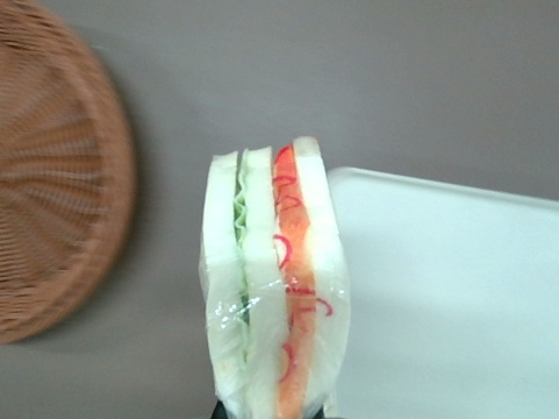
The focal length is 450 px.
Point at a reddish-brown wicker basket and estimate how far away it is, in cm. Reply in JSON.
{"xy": [18, 164], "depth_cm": 39.2}
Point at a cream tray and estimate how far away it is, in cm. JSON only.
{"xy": [503, 318], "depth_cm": 42.5}
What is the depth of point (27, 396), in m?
0.431
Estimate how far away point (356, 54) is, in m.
0.397
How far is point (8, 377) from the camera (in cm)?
42.9
